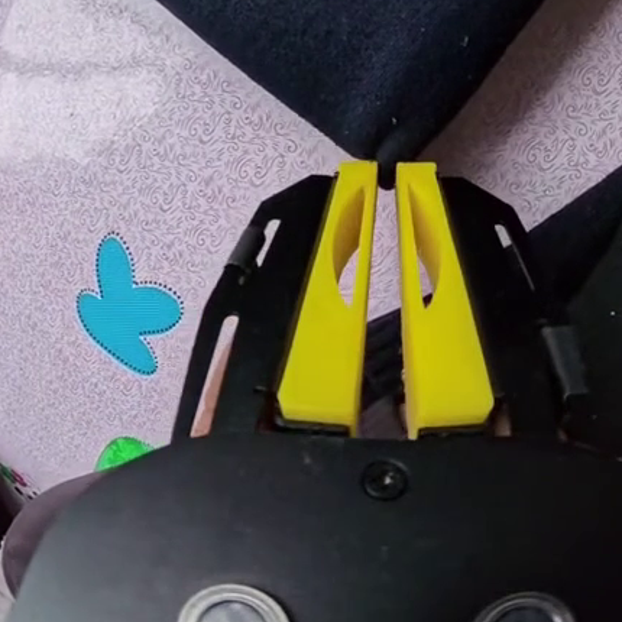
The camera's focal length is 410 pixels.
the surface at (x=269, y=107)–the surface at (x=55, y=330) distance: 263 millimeters
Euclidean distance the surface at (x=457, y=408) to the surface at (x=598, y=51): 208 millimeters
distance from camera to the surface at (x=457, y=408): 70 millimeters
